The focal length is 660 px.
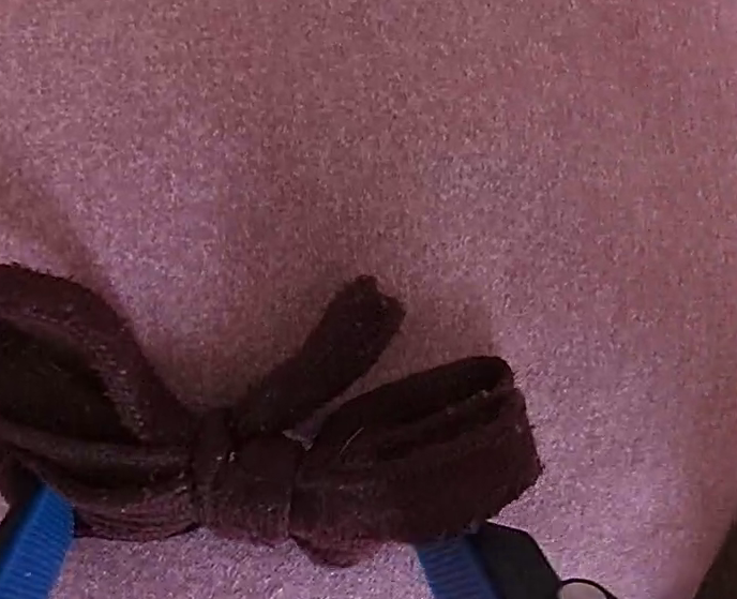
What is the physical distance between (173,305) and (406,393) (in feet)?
0.135

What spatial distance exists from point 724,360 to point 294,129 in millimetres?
110

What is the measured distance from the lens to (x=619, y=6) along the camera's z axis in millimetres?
123

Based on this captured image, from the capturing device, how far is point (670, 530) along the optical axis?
139 mm

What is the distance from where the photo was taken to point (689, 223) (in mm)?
131

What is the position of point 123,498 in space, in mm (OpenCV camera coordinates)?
(-38, 32, 95)

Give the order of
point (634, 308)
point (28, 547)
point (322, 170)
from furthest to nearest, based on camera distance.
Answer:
1. point (634, 308)
2. point (322, 170)
3. point (28, 547)

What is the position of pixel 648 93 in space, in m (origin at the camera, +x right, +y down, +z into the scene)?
(0.061, -0.042, 0.126)

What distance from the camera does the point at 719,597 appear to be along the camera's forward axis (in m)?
0.144

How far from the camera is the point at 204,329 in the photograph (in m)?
0.103

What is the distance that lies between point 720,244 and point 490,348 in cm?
6.5

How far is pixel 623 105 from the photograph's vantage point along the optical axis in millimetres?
124

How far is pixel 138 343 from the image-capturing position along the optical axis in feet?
0.330

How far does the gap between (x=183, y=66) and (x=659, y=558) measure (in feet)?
0.479

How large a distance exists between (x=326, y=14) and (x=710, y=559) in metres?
0.155

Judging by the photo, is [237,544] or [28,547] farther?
[237,544]

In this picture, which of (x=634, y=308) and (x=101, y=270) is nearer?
(x=101, y=270)

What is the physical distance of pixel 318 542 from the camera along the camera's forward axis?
0.329 ft

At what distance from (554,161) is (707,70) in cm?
5.3

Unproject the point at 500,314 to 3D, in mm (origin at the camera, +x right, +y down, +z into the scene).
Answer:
(24, 3, 119)

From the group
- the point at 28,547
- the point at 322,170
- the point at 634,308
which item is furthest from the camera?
the point at 634,308

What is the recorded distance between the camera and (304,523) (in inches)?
3.83

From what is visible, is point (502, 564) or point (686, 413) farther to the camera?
point (686, 413)
